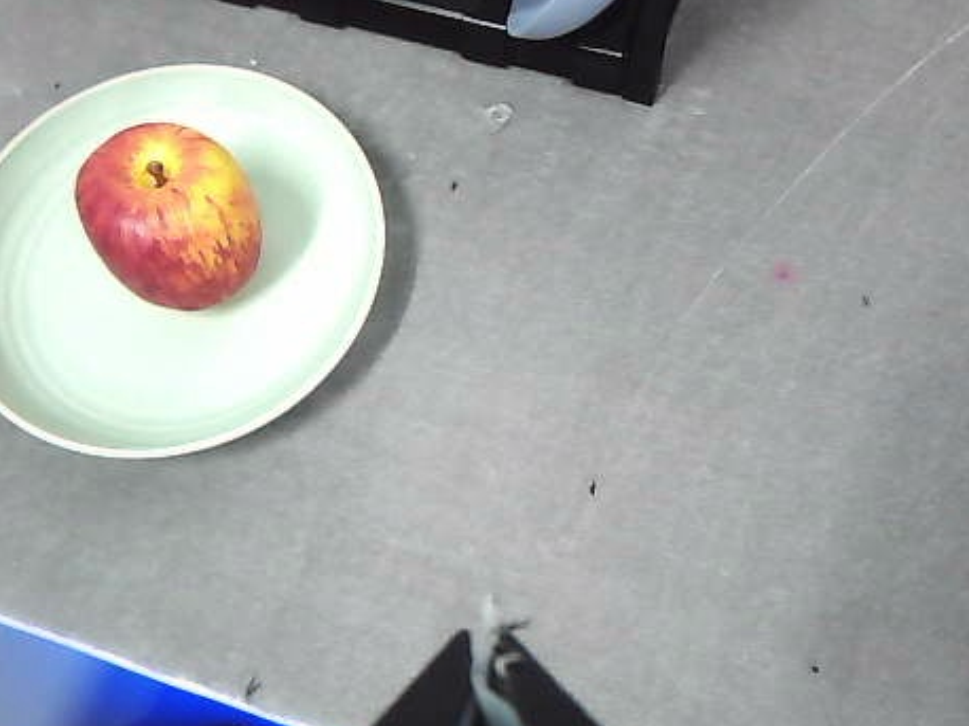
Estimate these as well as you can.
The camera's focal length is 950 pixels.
I want to know how far the apple located at (170,214) is from the camera. I need it in centimeters. Round it. Number only. 38
10 cm of clearance, enough for the apple located at (170,214)? yes
